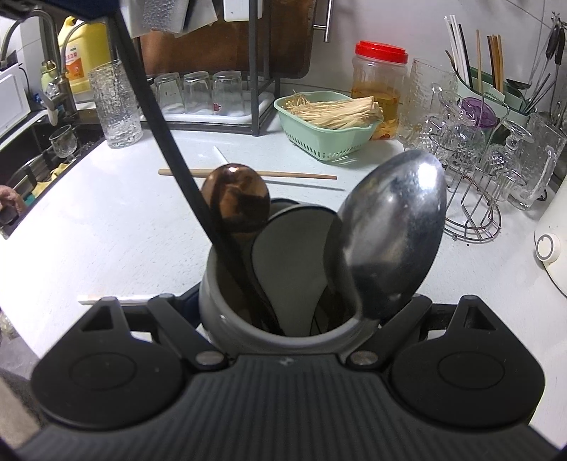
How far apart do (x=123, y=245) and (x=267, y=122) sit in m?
0.317

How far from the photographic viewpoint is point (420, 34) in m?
0.345

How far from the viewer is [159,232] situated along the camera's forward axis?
0.262 metres

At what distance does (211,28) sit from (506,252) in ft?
1.948

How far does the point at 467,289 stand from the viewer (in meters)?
0.220

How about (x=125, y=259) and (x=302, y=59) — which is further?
(x=302, y=59)

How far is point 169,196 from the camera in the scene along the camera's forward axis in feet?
0.998

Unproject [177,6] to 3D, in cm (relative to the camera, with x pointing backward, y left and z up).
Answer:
(-28.0, 16.9, 32.8)

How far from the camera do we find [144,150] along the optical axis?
0.384 m

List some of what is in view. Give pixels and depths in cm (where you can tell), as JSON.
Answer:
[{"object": "steel spoon", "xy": [393, 227]}, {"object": "long black handle", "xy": [163, 138]}, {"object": "dish rack", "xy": [256, 88], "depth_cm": 35.2}, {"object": "grey utensil holder", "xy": [220, 304]}, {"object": "brown wooden spoon", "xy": [235, 202]}]

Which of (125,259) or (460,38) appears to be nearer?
(125,259)

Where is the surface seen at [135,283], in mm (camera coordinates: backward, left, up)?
(-215, 145, -63)

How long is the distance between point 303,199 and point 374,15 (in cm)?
37.3

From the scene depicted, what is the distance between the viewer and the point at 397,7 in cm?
32.4

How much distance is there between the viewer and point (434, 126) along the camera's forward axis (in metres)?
0.288

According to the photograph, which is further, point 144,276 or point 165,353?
point 144,276

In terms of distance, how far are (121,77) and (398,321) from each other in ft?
1.576

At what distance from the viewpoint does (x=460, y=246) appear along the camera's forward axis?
26.0 centimetres
